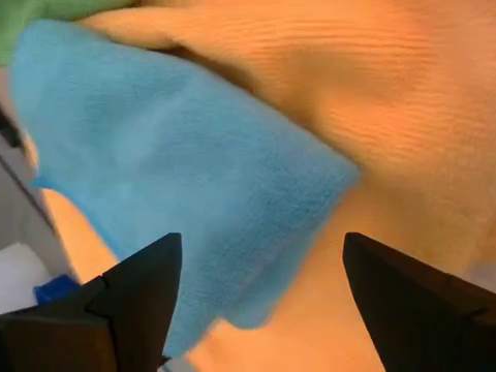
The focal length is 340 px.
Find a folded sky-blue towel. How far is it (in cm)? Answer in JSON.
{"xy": [177, 177], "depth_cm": 13.1}
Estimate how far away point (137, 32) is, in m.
0.140
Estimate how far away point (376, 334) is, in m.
0.090
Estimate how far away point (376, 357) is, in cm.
13.8
